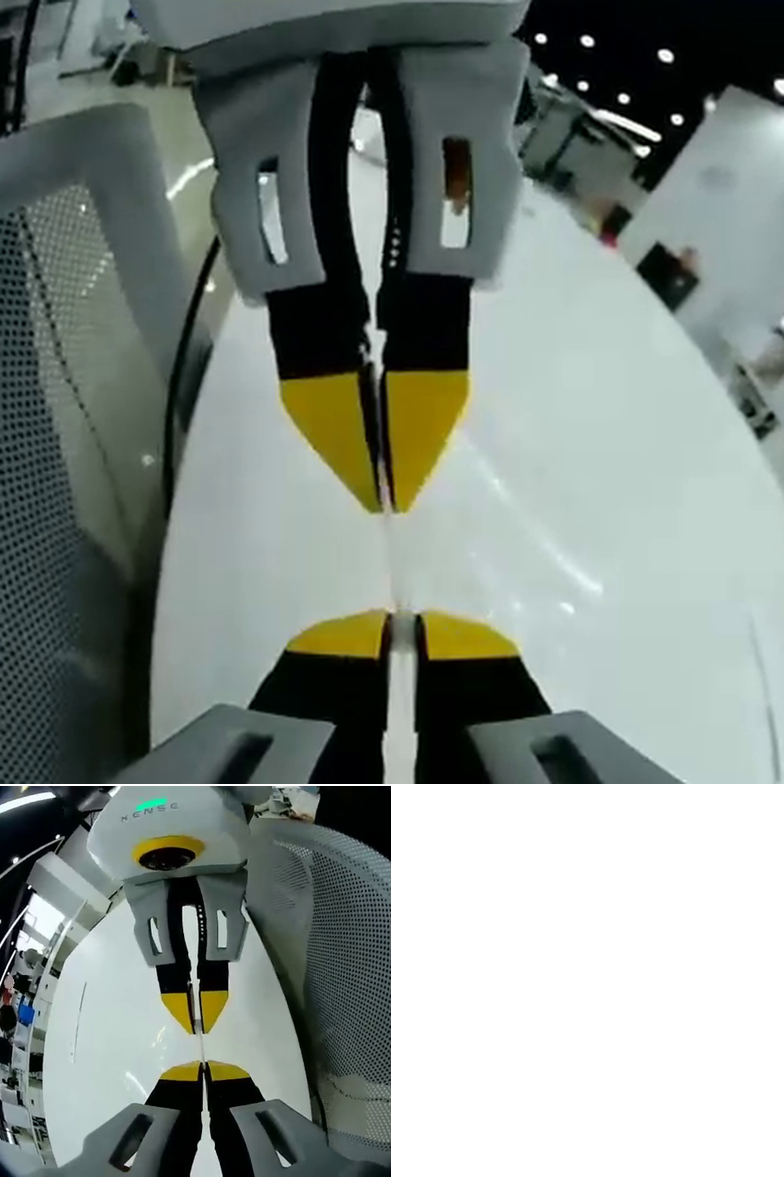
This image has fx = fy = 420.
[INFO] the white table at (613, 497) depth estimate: 331 mm
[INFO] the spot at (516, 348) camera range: 427 mm
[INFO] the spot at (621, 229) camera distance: 2288 mm
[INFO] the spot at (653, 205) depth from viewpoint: 2072 mm
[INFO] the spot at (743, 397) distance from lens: 1797 mm
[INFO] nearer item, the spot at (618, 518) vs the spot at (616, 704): the spot at (616, 704)
